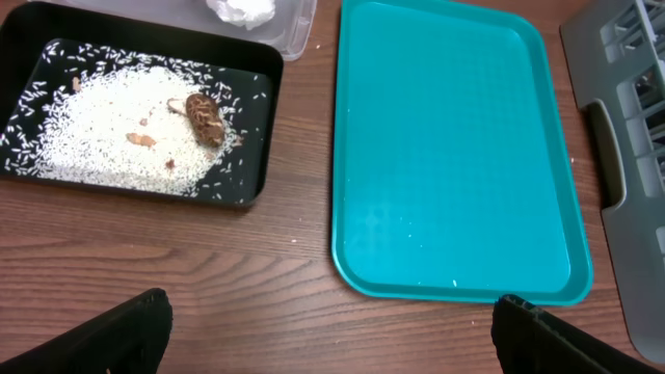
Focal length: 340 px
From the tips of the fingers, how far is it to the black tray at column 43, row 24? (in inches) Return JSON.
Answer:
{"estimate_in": 17.4}
